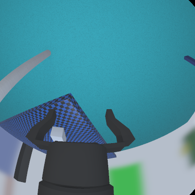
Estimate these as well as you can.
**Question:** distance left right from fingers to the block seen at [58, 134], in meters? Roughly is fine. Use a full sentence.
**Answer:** Relative to the jaws, the side-to-side position of the block seen at [58, 134] is 0.10 m left.

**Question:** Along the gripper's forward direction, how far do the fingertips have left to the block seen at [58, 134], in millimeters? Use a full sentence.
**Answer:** The block seen at [58, 134] lies ahead of the gripper tips, along the gripper axis, by 77 mm.

